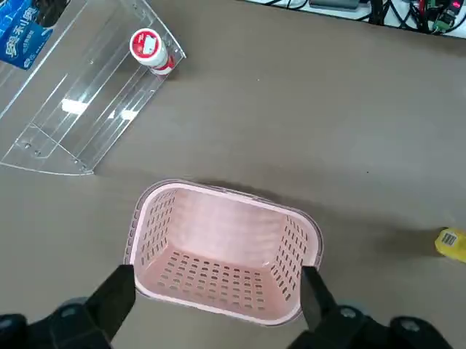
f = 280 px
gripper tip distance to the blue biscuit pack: 38.4 cm.
